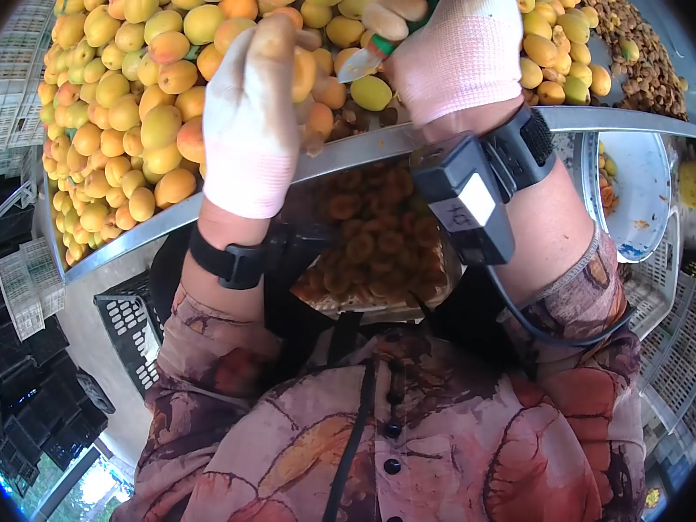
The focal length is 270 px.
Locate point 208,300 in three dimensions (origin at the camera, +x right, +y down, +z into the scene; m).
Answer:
(-0.104, 0.030, 0.180)

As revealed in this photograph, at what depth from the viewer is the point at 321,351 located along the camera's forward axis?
1.018 ft

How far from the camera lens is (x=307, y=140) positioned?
19.6 cm

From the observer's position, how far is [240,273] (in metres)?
0.175

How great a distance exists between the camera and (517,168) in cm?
10.9

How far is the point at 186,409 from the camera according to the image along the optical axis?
0.169m

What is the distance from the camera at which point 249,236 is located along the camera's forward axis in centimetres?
16.8

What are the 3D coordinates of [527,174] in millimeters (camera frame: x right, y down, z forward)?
(91, -43, 108)

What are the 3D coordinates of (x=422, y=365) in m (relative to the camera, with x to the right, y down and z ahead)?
(0.065, 0.091, 0.214)

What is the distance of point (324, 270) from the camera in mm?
479

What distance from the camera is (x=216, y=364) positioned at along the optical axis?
0.196 meters

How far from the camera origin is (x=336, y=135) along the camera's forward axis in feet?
0.754

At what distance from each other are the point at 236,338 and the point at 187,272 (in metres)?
0.068

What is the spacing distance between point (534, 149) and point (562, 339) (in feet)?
0.444

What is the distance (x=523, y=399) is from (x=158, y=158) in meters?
0.394
